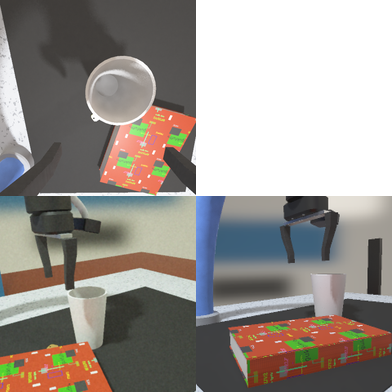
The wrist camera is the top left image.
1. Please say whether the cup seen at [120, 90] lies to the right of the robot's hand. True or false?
true
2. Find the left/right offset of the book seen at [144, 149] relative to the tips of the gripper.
My estimate is 9.2 cm to the right.
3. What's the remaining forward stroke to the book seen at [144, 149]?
Approximately 10.7 cm.
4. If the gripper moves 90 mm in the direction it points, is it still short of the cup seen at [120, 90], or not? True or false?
true
